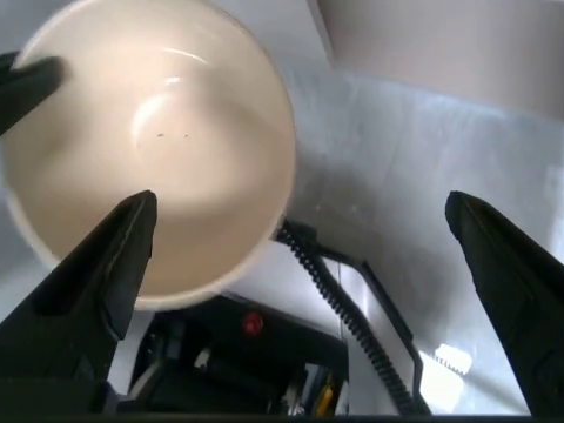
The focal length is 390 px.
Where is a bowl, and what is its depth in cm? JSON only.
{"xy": [163, 119], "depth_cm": 24.0}
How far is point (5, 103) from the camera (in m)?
0.182
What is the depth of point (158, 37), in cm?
20.0
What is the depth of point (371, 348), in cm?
48.0
